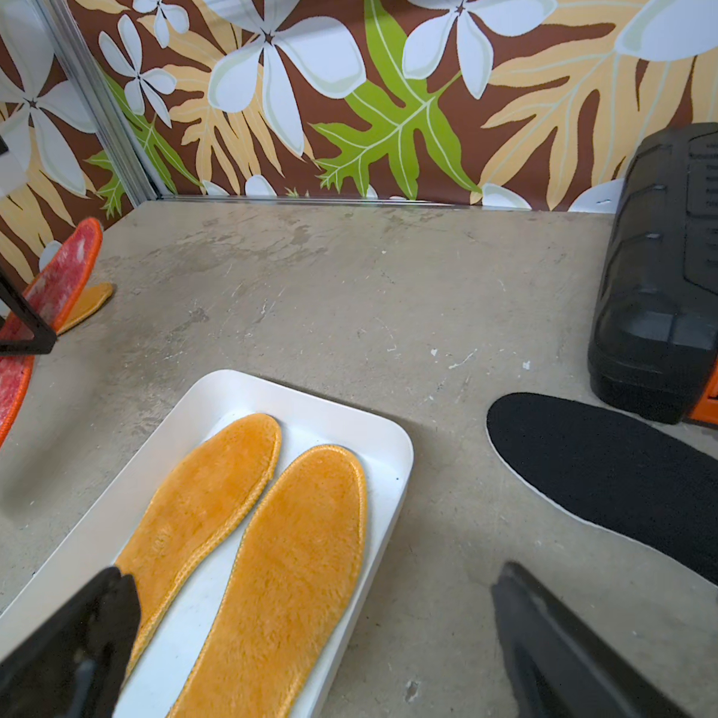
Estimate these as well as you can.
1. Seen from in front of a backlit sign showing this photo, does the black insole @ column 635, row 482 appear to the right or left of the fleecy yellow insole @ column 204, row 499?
right
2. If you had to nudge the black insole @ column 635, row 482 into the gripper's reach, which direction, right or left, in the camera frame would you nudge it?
left
